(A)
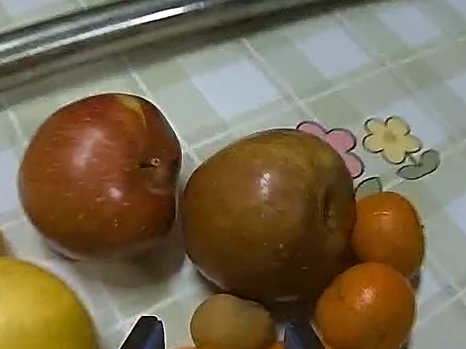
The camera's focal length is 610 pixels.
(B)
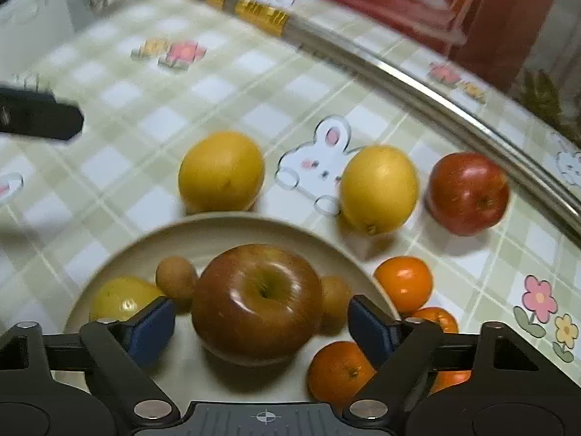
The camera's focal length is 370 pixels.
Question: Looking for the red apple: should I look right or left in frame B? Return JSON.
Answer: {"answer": "right"}

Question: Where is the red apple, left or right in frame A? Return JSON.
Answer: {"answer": "left"}

